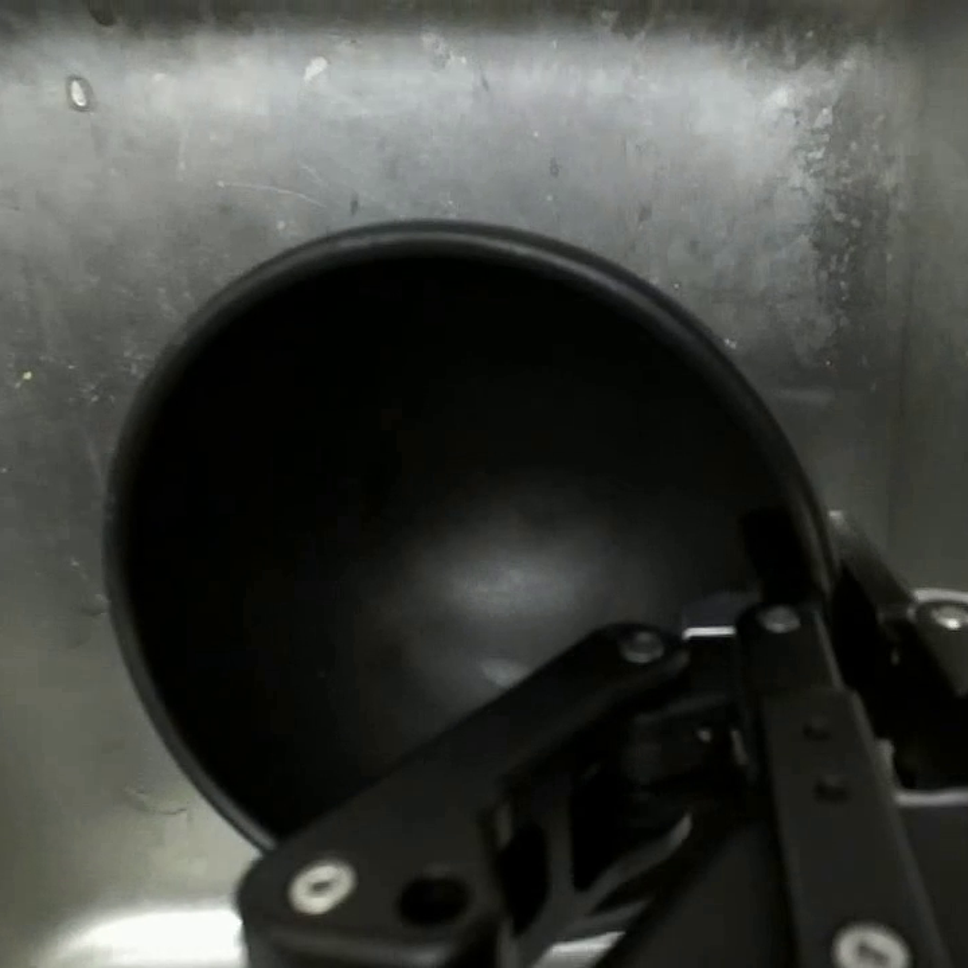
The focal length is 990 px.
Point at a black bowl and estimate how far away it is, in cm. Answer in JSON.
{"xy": [452, 459], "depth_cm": 21.2}
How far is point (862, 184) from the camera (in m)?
0.311
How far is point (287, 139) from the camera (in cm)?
31.0
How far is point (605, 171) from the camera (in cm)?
31.2
